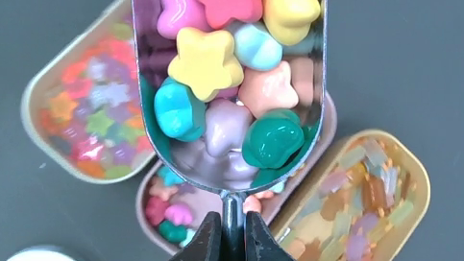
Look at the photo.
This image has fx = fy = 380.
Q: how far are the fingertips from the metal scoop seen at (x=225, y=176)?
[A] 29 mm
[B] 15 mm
A

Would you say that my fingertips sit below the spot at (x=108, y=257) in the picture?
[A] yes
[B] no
B

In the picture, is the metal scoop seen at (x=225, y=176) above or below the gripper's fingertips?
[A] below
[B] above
B

